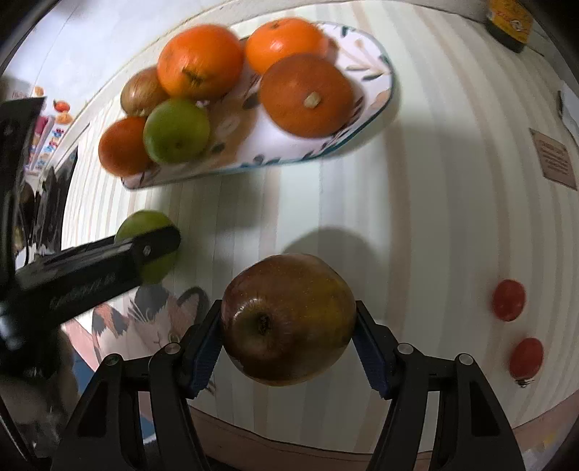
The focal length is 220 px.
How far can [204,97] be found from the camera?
138 millimetres

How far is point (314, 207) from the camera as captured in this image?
0.450ft

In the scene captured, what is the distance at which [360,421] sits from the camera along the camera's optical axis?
11.5cm

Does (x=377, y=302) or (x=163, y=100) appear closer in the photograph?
(x=377, y=302)

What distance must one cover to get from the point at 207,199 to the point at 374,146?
12.7 centimetres

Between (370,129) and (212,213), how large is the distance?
12.9cm

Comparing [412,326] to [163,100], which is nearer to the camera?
[412,326]

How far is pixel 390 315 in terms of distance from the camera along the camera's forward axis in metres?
0.12

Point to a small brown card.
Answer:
(554, 159)

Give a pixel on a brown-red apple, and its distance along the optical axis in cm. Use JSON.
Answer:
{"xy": [286, 326], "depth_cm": 7.3}

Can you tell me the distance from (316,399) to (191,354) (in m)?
0.10

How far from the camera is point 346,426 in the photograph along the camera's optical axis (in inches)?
4.65

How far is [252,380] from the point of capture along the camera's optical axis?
0.14 m

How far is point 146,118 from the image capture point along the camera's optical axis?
0.506 ft

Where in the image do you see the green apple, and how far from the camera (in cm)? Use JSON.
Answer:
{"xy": [145, 225], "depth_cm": 13.6}

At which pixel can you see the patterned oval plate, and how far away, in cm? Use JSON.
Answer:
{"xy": [380, 65], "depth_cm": 10.4}

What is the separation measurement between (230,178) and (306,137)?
7.0 centimetres

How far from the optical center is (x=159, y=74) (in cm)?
11.0

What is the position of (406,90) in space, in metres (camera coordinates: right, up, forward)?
(0.089, 0.117, 0.120)

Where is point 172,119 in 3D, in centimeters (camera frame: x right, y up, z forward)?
(-7.8, 8.6, 12.0)
